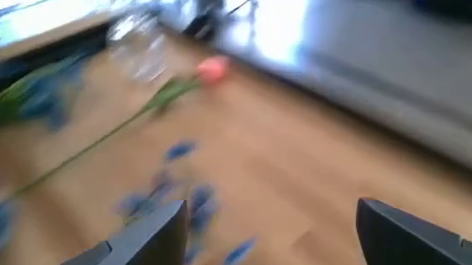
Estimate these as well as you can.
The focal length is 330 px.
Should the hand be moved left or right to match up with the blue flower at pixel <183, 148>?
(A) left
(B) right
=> A
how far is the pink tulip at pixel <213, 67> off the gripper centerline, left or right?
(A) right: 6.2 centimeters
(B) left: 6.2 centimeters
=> B
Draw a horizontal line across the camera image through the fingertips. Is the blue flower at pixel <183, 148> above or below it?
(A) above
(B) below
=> A
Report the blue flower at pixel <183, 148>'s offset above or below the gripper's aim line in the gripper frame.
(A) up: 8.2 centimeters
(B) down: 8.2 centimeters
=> B
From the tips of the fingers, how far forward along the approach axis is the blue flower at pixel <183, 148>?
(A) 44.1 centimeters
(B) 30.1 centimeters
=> B
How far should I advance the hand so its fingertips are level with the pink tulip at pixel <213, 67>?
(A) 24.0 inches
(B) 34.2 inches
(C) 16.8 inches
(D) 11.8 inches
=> C
